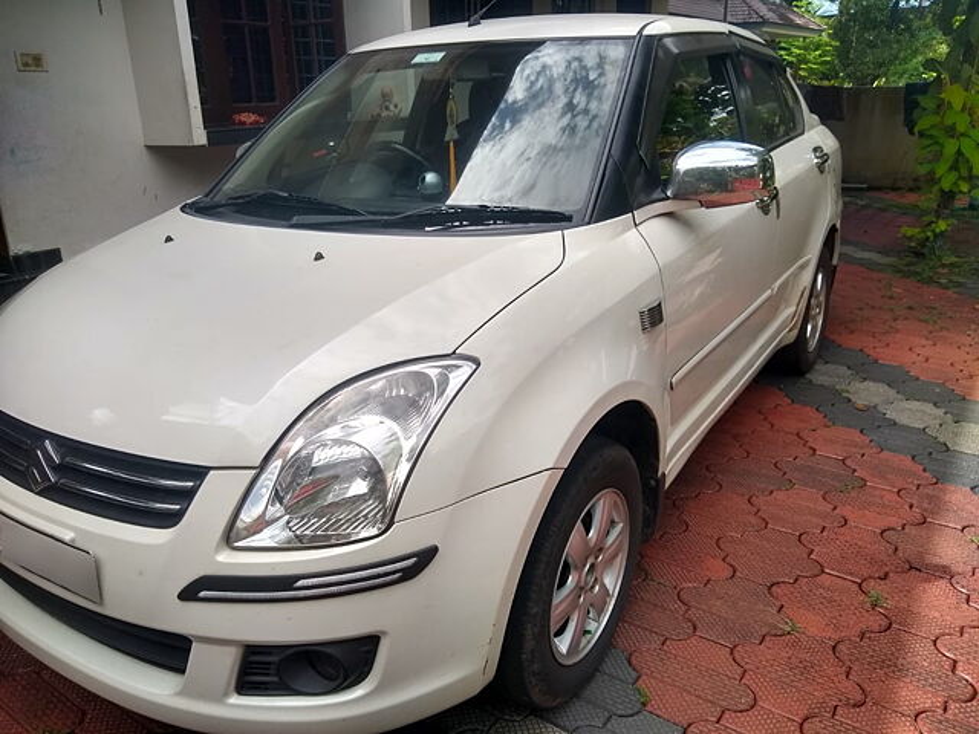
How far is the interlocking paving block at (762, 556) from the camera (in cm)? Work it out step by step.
Endpoints: (724, 562), (810, 551)
True size ≈ 29.6 cm
Apparent size = √((810 - 724)² + (562 - 551)²) = 87 px
Focal length ≈ 820 px
Distance from the camera = focal length · true size / apparent size = 820 · 29.6 / 87 = 279.0 cm
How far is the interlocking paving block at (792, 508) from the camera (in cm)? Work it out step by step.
Endpoints: (751, 500), (843, 521)
True size ≈ 35.7 cm
Apparent size = √((843 - 751)² + (521 - 500)²) = 94 px
Distance from the camera = focal length · true size / apparent size = 820 · 35.7 / 94 = 311.4 cm
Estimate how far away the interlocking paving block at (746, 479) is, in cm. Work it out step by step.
Endpoints: (716, 479), (789, 480)
True size ≈ 29.8 cm
Apparent size = √((789 - 716)² + (480 - 479)²) = 73 px
Distance from the camera = focal length · true size / apparent size = 820 · 29.8 / 73 = 334.7 cm
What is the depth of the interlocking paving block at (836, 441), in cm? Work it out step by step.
Endpoints: (802, 436), (880, 451)
True size ≈ 35.9 cm
Apparent size = √((880 - 802)² + (451 - 436)²) = 79 px
Distance from the camera = focal length · true size / apparent size = 820 · 35.9 / 79 = 372.6 cm
